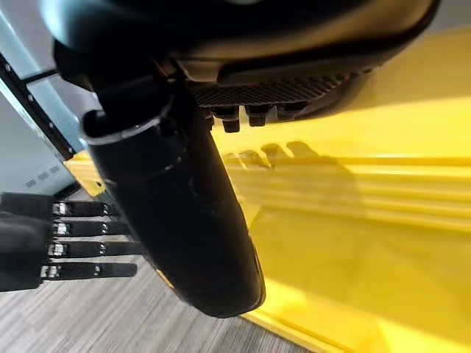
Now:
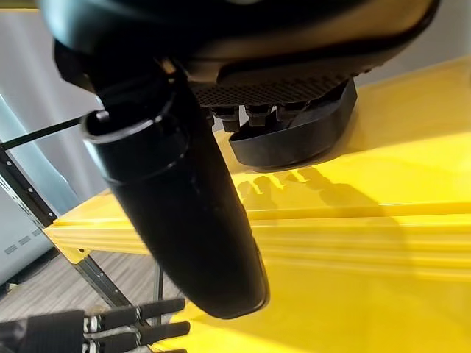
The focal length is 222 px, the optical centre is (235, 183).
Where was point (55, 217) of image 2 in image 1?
[74, 152]
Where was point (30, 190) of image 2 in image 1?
[51, 125]
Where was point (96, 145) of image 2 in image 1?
on the gripper
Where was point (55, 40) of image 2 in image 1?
on the gripper
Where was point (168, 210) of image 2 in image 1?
on the gripper
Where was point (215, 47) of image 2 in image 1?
on the gripper
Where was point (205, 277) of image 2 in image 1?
on the gripper
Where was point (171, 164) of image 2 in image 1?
on the gripper
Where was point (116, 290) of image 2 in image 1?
hidden
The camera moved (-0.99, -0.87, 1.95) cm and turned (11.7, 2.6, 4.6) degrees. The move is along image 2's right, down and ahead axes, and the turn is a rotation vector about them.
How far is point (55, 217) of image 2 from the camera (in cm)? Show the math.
Same point in image 1: (74, 152)
Lens distortion: small
Without the rotation = (74, 152) rotated by (-11.7, -2.6, -4.6) degrees = (58, 211)
Disparity in y = 211 - 217 = -6 px, too small to triangulate
Depth by eye ≈ 51.5 cm
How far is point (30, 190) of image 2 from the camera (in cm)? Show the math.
Same point in image 1: (51, 125)
Lens distortion: small
Without the rotation = (51, 125) rotated by (-11.7, -2.6, -4.6) degrees = (36, 186)
Disparity in x = 36 - 30 = 6 px, too small to triangulate
Depth by eye ≈ 49.7 cm
